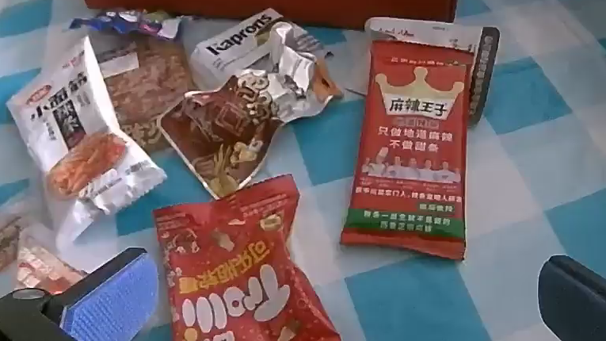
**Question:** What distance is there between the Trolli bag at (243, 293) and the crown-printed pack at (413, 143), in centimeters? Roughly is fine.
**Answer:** 12 centimeters

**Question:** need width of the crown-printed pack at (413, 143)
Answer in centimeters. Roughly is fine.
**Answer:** 6 centimeters

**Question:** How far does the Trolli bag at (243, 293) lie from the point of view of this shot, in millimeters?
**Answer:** 266 millimeters

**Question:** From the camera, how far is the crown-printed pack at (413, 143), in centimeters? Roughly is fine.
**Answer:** 32 centimeters

